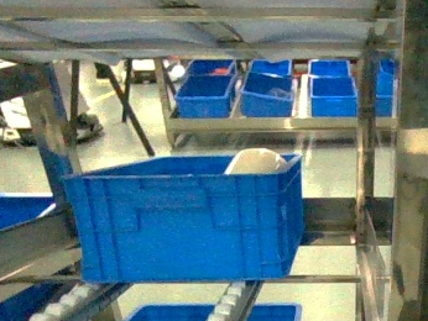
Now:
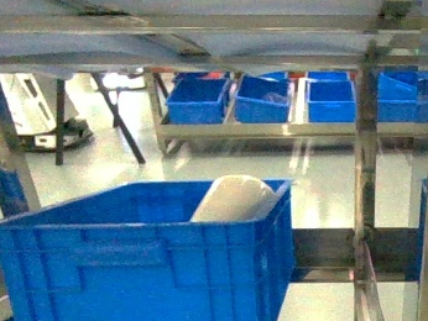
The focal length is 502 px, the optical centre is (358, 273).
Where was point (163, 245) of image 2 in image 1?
[205, 192]
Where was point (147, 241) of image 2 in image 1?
[192, 189]
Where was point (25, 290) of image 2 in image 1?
[93, 230]
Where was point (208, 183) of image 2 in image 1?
[229, 157]
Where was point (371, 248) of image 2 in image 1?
[371, 213]
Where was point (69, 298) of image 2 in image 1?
[128, 236]
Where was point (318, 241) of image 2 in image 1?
[324, 208]
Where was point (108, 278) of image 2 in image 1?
[159, 220]
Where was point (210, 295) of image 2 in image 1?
[241, 234]
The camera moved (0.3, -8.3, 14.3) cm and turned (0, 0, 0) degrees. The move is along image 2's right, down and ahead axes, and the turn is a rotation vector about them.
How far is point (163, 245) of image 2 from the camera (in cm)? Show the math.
Match in image 1: (205, 192)
Lens distortion: small
With the camera's turn undone = (205, 192) rotated by (0, 0, 0) degrees = (205, 192)
Shift in y = 192 − 245 = -53 px
Pixels from centre = 192 − 273 = -81 px
Depth = (focal length × move down − pixels from centre × move ahead) ÷ shift = (502 × (-8.3) − (-81) × 14.3) ÷ (-53) = (-4166.6 − (-1158.3)) ÷ (-53) = -3008.3 ÷ (-53) = 56.8 cm
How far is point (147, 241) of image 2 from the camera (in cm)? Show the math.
Match in image 1: (192, 189)
Lens distortion: small
With the camera's turn undone = (192, 189) rotated by (0, 0, 0) degrees = (192, 189)
Shift in y = 189 − 241 = -52 px
Pixels from centre = 189 − 273 = -84 px
Depth = (focal length × move down − pixels from centre × move ahead) ÷ shift = (502 × (-8.3) − (-84) × 14.3) ÷ (-52) = (-4166.6 − (-1201.2)) ÷ (-52) = -2965.4 ÷ (-52) = 57.0 cm
